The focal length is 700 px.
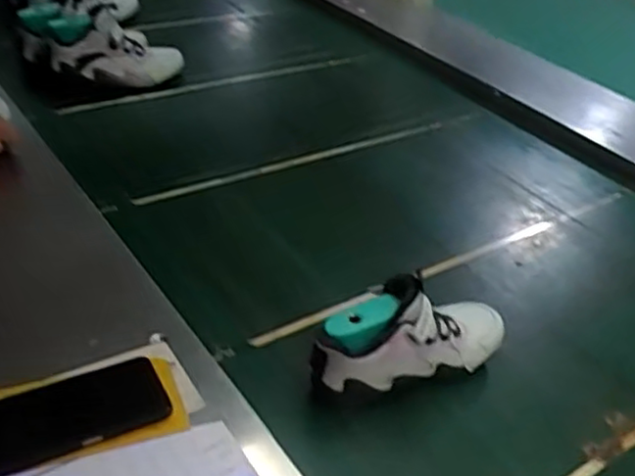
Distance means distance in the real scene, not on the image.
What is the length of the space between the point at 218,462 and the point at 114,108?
733mm

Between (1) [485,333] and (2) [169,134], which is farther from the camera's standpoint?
(2) [169,134]

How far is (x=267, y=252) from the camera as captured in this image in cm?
96.5

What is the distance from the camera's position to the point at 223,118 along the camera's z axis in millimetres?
1262

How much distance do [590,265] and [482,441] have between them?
392 mm

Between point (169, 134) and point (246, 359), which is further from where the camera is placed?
point (169, 134)

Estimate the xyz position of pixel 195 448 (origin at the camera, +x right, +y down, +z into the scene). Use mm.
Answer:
(-105, 181, 599)

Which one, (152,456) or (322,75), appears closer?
(152,456)

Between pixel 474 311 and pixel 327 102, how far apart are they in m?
0.686

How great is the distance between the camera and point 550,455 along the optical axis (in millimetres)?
649

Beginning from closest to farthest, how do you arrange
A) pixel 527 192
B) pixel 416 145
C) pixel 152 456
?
pixel 152 456 → pixel 527 192 → pixel 416 145

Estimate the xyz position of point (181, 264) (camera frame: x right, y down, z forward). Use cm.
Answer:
(-18.1, 3.6, 93.9)

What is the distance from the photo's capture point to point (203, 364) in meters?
0.692

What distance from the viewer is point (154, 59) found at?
4.173 ft

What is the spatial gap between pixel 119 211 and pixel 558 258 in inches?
23.66

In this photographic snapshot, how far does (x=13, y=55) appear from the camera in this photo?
121.6 cm

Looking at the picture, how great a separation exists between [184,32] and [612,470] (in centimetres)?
113.4

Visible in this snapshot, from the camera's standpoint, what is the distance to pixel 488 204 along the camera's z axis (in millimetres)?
1026

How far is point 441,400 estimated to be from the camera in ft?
2.236

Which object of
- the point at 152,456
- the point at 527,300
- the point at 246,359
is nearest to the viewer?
the point at 152,456

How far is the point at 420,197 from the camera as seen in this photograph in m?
1.071

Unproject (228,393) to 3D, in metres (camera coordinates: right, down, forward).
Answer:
(-0.085, 0.148, 0.664)

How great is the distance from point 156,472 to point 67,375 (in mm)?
128
